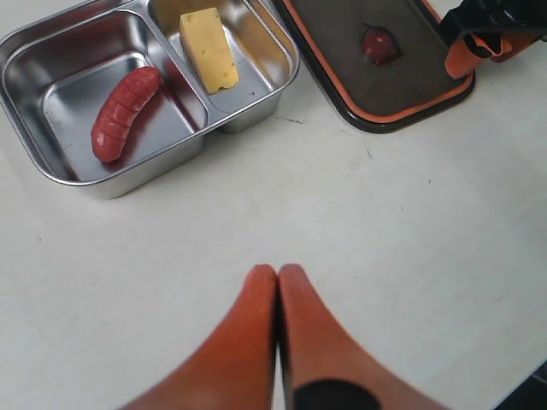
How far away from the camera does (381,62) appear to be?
42.6cm

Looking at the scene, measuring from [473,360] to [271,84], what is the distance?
0.961ft

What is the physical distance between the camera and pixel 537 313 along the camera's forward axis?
35.3 cm

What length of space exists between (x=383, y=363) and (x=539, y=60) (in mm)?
363

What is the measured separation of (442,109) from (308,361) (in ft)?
1.31

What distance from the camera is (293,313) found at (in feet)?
0.29

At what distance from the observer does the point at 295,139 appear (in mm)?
391

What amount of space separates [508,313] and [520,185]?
12.1cm

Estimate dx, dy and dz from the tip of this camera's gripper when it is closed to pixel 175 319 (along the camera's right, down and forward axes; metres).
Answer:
(-0.076, 0.070, 0.204)

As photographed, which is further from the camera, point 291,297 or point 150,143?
point 150,143

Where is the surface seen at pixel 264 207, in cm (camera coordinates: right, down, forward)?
(-0.7, 1.8, 36.4)

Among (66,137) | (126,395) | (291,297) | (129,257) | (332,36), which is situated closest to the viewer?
(291,297)

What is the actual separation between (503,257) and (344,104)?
194 mm

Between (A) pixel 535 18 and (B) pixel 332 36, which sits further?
(B) pixel 332 36

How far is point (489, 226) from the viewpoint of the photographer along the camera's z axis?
379 mm

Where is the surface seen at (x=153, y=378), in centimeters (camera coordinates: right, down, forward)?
(-8.6, 13.9, 30.7)

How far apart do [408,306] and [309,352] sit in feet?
0.98

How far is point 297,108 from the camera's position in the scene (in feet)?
1.32

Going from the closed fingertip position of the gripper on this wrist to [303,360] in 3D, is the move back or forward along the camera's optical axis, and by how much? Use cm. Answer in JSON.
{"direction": "back", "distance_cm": 4.8}

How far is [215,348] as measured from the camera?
2.97 inches

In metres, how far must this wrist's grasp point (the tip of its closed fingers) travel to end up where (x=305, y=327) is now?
0.04

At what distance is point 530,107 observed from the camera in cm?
43.3

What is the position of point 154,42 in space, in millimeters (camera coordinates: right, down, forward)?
(-102, -124, 366)

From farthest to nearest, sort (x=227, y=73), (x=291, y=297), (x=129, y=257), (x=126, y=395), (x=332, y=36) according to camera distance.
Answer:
(x=332, y=36) > (x=227, y=73) > (x=129, y=257) > (x=126, y=395) > (x=291, y=297)

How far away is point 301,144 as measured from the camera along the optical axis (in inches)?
15.34

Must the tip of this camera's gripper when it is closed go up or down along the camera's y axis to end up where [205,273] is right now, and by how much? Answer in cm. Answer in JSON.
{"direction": "down", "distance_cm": 3.9}

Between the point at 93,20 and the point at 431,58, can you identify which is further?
the point at 431,58
